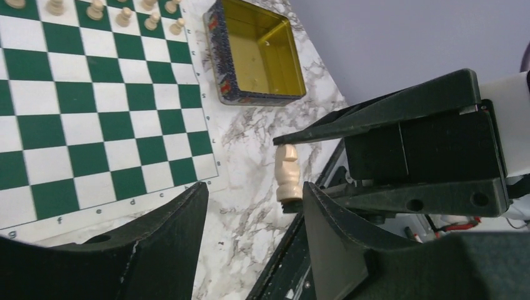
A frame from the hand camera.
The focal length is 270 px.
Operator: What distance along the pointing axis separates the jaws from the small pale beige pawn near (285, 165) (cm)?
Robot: 2.4
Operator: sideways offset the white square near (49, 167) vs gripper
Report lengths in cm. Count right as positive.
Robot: -22.7
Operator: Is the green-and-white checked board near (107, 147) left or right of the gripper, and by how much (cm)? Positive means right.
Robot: -18.7
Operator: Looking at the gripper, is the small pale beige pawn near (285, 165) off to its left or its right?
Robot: right
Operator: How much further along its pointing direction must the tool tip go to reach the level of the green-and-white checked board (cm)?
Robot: 13.7
